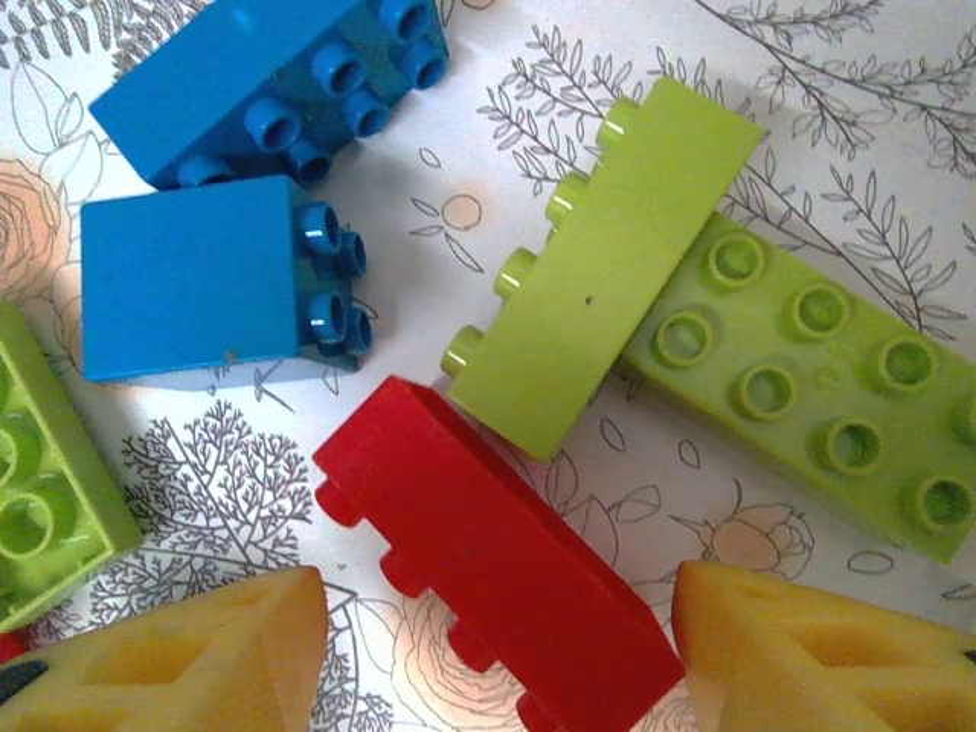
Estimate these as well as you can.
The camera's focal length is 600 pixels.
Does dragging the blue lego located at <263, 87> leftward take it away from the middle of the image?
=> Yes.
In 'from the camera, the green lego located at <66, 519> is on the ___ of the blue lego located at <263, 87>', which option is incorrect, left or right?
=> Right.
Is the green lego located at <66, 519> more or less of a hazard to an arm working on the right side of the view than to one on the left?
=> Less.
